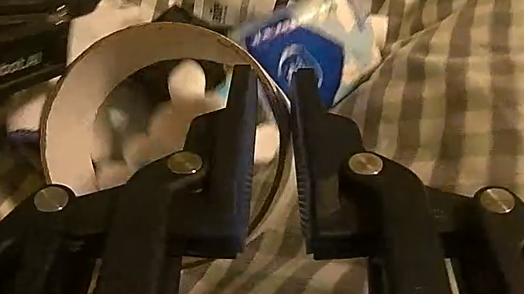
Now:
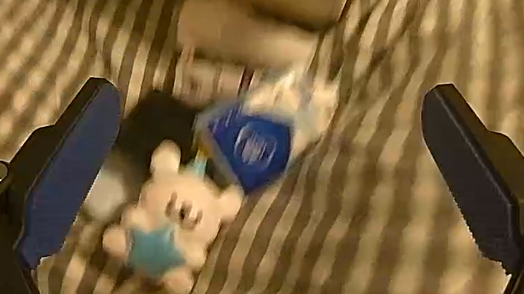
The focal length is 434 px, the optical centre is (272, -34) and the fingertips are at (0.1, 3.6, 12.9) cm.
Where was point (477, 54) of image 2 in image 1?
out of view
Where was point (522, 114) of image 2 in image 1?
out of view
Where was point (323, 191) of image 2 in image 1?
[393, 121]
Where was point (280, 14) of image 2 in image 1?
out of view
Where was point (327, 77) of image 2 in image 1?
[373, 4]
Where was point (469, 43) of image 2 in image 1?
out of view
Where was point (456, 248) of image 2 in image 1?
out of view
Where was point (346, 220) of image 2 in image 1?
[430, 154]
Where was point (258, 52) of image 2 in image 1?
out of view
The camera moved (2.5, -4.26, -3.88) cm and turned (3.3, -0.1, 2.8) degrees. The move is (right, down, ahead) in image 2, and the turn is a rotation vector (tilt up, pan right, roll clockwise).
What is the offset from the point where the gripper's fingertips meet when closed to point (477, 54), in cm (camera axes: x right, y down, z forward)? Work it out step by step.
Match in image 1: out of view, so can't triangulate
Depth ≈ 22.8 cm
Right of the camera ≈ 11.9 cm
Down from the camera ≈ 5.2 cm
Offset = (right, down, depth) - fingertips = (11.9, 5.2, 22.8) - (0.1, 3.6, 12.9) = (11.8, 1.6, 9.9) cm
Between the fingers? no
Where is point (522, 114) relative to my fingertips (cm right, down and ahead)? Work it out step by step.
Match in image 1: out of view, so can't triangulate
Depth ≈ 18.4 cm
Right of the camera ≈ 12.7 cm
Down from the camera ≈ 7.5 cm
Offset = (right, down, depth) - fingertips = (12.7, 7.5, 18.4) - (0.1, 3.6, 12.9) = (12.6, 3.9, 5.5) cm
Between the fingers? no
